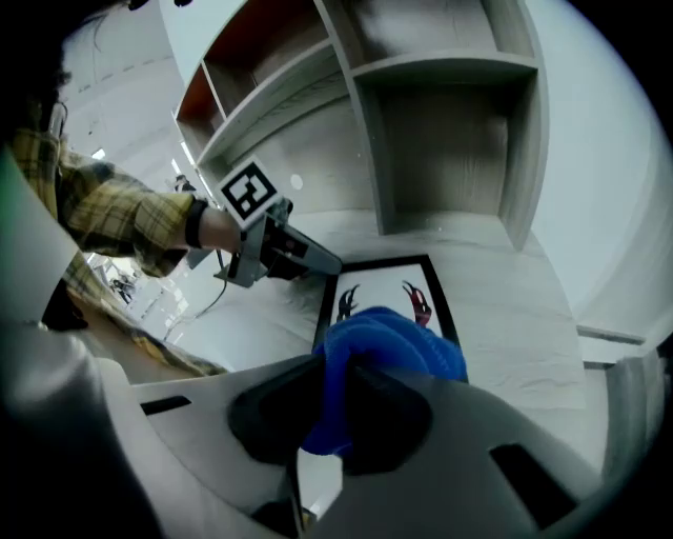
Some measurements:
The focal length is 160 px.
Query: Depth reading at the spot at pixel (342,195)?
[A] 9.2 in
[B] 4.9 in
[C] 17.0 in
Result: [C]
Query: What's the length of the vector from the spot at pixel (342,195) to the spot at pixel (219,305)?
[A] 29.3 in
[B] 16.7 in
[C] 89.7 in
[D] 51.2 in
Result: [B]
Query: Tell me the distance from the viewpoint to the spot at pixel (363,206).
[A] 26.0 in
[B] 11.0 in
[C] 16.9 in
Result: [C]
